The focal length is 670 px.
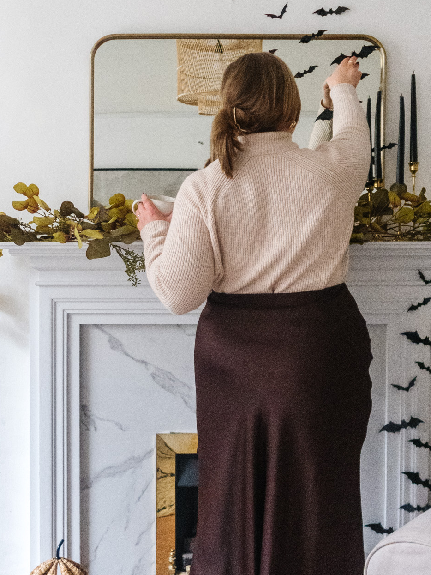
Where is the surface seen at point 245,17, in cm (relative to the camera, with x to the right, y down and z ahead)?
(9, -83, 213)

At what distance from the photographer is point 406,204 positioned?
2041 millimetres

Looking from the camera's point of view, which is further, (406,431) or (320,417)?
(406,431)

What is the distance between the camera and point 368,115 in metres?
2.11

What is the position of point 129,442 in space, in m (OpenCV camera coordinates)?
(-0.27, 0.49, 2.07)

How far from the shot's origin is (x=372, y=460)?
206 cm

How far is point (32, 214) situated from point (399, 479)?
1.40 metres

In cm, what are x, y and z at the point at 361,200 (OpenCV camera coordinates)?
(42, -25, 196)

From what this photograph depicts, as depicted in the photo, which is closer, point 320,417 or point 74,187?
point 320,417

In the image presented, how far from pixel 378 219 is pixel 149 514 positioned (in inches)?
44.6

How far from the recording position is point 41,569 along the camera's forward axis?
1831 mm

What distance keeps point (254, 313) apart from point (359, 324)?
267mm

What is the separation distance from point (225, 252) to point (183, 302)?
140 millimetres

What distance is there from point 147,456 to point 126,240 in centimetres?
69

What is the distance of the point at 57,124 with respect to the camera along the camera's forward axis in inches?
84.0

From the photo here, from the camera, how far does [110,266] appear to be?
202 centimetres

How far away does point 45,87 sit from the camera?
2.14m

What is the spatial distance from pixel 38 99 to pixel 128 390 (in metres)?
0.95

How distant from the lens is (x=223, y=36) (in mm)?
2116

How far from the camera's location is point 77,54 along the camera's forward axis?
214cm
